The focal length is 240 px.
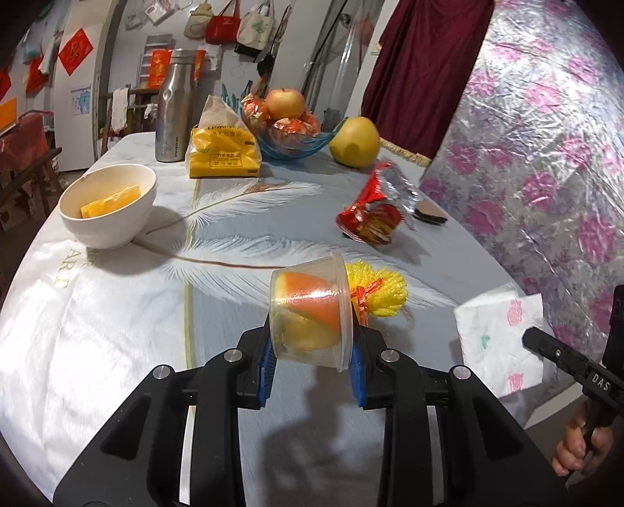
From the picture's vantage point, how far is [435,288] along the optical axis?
0.922 ft

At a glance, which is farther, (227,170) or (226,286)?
(227,170)

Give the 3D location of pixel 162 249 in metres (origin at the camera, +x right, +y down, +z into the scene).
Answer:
(-0.153, -0.001, 0.210)

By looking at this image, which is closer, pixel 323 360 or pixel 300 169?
pixel 323 360

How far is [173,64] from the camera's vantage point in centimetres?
26.4

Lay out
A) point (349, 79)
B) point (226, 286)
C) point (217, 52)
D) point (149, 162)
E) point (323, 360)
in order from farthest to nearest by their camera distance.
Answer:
1. point (217, 52)
2. point (349, 79)
3. point (149, 162)
4. point (226, 286)
5. point (323, 360)

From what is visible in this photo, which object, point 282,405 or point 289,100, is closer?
point 282,405

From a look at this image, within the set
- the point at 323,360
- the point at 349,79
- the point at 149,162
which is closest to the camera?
the point at 323,360

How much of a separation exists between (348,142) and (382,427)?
21.23 inches

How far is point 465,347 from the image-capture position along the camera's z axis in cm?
15.1

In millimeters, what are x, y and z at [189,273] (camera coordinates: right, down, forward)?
(-113, 22, 200)

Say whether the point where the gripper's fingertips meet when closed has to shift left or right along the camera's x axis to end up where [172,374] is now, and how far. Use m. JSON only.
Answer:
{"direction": "left", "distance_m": 0.047}

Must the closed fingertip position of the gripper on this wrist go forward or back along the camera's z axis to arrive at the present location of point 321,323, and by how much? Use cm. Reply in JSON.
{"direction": "back", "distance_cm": 3.7}

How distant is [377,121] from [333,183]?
0.763 meters

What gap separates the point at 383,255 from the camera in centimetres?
30.5

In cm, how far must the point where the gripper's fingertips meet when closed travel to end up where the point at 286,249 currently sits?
14.1

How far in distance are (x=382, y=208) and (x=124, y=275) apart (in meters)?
0.278

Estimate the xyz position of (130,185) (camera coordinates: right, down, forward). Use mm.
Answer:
(-210, -74, 210)

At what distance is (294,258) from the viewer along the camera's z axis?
256 millimetres

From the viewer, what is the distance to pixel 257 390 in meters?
0.065

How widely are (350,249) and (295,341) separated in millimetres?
213

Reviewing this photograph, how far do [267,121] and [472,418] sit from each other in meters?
0.488

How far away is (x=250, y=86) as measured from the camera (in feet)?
6.139

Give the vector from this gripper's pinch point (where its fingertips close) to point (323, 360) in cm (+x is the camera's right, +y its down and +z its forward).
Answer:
(0.5, 1.5, -3.1)

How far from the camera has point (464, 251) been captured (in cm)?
39.1

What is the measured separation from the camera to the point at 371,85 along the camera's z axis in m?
0.917

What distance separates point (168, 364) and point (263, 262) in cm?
13.6
